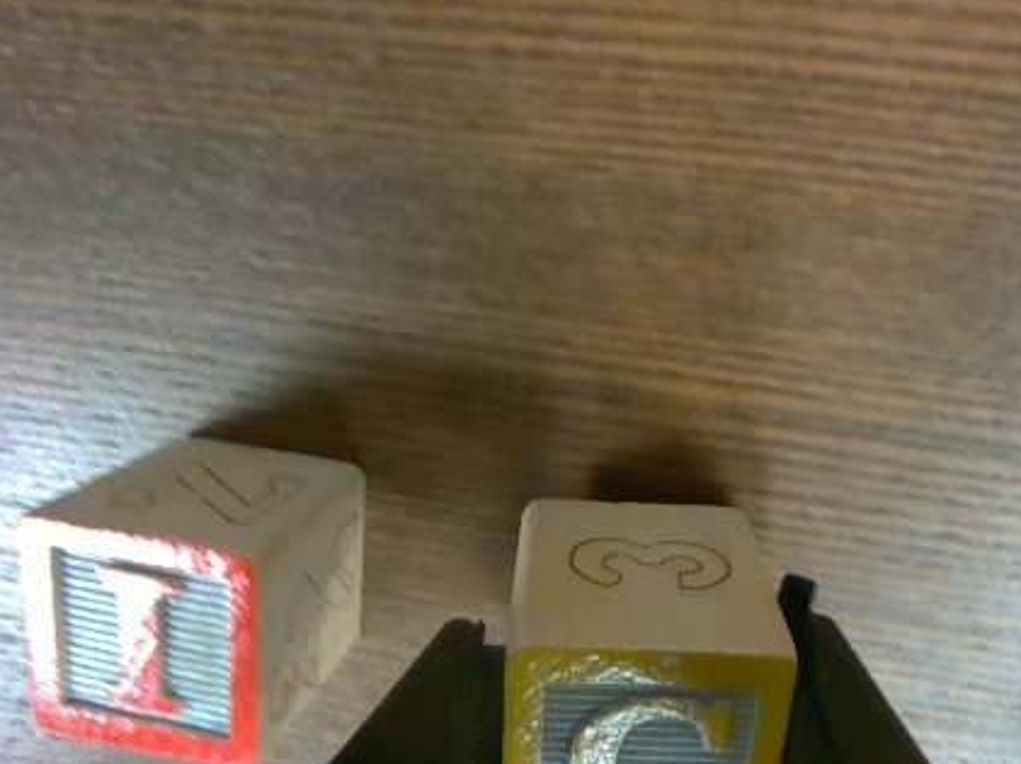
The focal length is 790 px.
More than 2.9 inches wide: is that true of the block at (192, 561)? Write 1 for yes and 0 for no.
0

